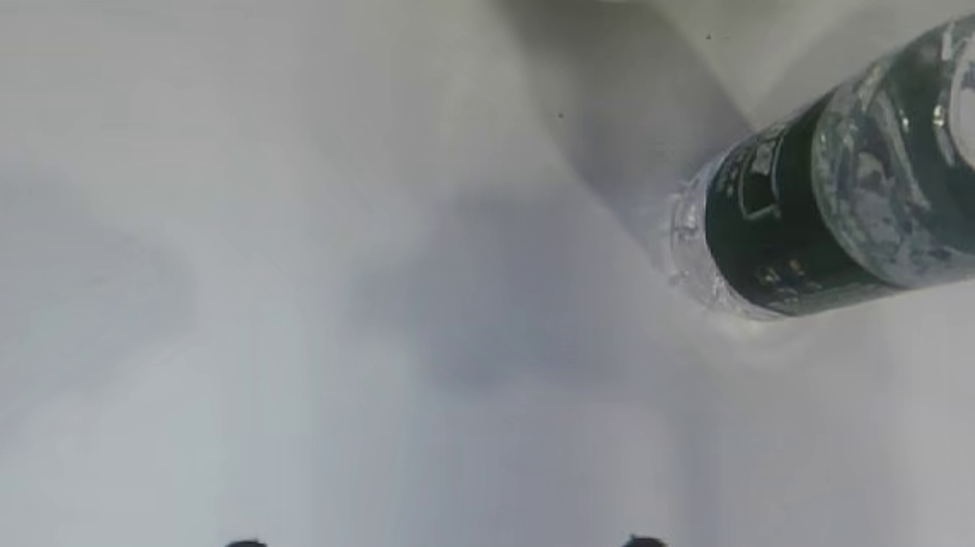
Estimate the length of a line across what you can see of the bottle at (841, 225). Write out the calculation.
Real span ≈ 5.2 cm
Endpoints: (813, 103), (859, 303)
Span in the image = sqrt((859 - 813)^2 + (303 - 103)^2) = 205 px
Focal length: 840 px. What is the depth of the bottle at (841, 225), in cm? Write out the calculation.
Distance = focal length * real span / span in the image = 840 * 5.2 / 205 = 21.3 cm
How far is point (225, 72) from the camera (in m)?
0.251
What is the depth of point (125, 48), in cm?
24.6
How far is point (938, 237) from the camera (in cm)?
17.6
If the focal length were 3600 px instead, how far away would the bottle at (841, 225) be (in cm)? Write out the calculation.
Distance = focal length * real span / span in the image = 3600 * 5.2 / 205 = 91.3 cm
